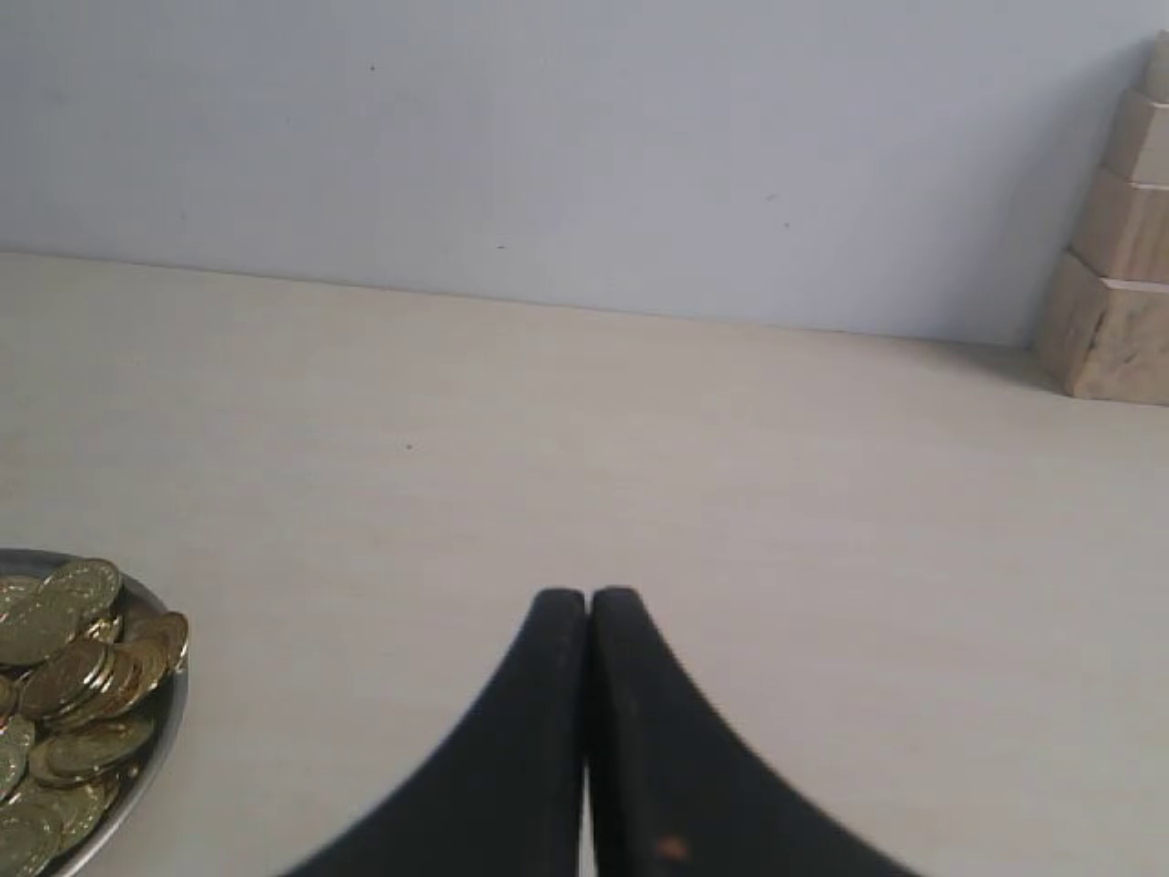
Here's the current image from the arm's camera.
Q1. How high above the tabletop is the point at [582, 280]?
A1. It's 0.9 in up.

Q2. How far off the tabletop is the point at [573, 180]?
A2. It's 3.8 in up.

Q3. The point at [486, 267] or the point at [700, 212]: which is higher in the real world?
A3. The point at [700, 212] is higher.

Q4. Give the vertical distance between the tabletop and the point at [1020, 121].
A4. It's 6.2 in up.

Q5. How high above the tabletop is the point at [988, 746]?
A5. Its height is 0.0 in.

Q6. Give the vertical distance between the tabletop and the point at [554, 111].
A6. It's 5.6 in up.

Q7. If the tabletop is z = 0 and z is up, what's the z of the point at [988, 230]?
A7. Its height is 3.3 in.

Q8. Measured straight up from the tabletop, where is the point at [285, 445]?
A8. It's 0.0 in up.

